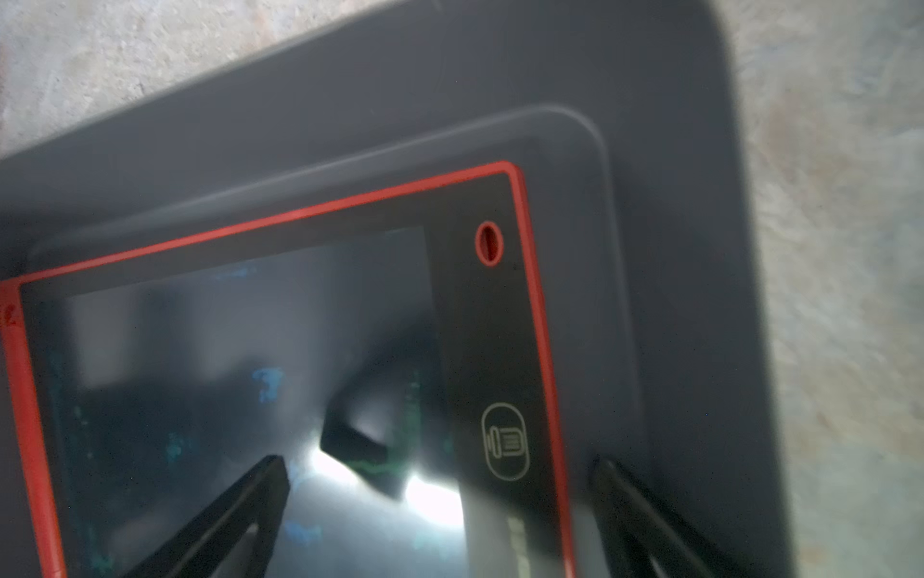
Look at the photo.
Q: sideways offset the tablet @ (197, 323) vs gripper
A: 0.098 m to the left.
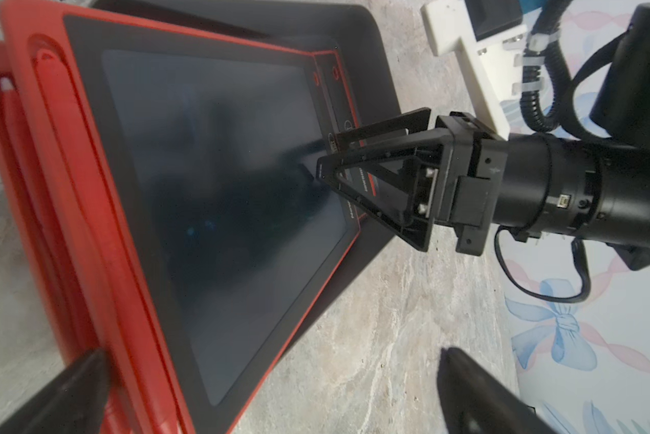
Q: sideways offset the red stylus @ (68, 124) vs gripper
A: 0.054 m to the left.
